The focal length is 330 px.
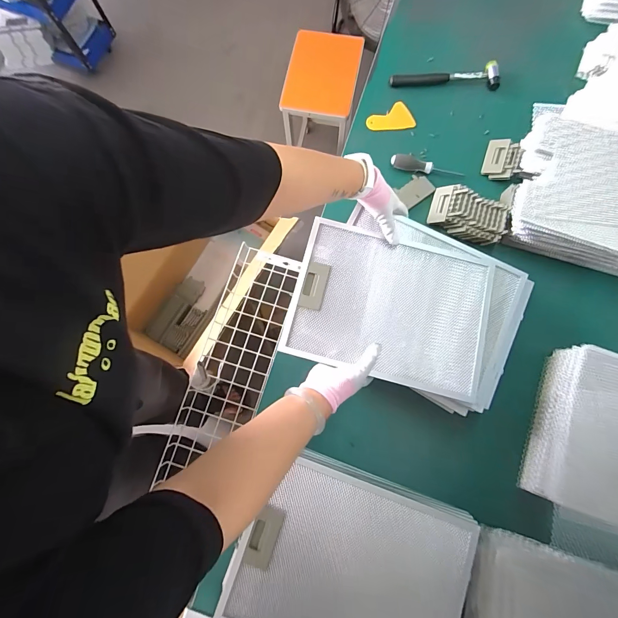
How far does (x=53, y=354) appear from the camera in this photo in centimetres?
23.5

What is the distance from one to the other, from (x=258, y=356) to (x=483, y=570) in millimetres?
585

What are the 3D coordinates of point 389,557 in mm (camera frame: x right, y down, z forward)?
(120, 372, 497)

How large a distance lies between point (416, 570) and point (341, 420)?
24.5cm

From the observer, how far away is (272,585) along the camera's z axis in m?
0.494

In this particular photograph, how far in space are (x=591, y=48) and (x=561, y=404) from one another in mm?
792

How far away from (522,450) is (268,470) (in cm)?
48.9

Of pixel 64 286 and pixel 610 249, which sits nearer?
pixel 64 286

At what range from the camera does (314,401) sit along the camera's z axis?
0.476 m

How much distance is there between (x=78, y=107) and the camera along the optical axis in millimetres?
220

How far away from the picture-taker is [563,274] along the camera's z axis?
671 millimetres

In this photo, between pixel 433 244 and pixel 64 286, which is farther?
pixel 433 244

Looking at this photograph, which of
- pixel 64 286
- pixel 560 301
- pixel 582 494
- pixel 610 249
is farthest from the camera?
pixel 560 301

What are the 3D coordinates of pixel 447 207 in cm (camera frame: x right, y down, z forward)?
(28.3, -20.8, 67.8)

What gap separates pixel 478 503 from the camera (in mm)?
582

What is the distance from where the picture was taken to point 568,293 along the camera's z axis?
67.1 centimetres

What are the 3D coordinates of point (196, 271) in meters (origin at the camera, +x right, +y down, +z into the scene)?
(-0.424, -0.141, 1.254)

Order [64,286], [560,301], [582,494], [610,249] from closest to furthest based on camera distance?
[64,286] → [582,494] → [610,249] → [560,301]

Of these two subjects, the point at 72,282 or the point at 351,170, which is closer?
the point at 72,282

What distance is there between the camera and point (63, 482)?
0.244 m

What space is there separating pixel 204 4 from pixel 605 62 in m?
2.082

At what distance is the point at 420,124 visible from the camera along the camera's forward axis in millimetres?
752

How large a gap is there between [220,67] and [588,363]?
7.872ft
